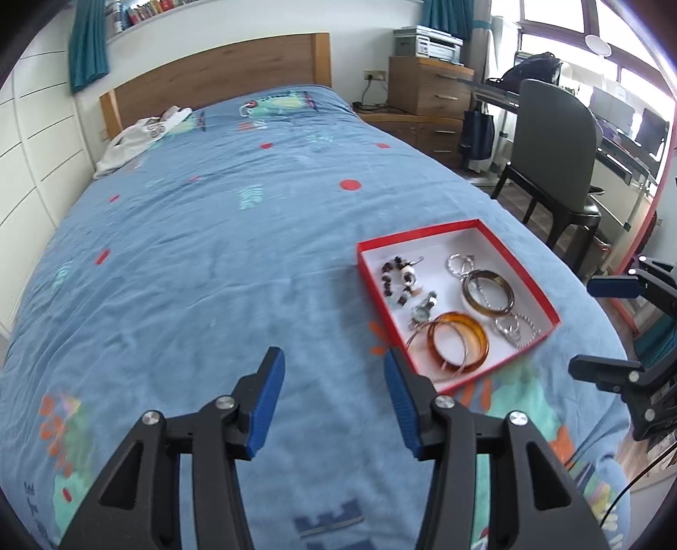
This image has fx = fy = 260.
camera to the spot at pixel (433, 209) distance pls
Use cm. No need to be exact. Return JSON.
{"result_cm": 43}
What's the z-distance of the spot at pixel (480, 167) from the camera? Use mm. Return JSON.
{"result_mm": 1583}
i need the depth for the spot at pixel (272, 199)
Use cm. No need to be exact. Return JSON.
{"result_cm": 47}
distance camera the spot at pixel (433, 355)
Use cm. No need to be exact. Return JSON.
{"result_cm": 25}
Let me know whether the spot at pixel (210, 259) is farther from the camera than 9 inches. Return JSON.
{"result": true}
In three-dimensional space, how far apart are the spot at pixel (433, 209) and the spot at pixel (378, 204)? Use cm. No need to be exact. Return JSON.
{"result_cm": 10}
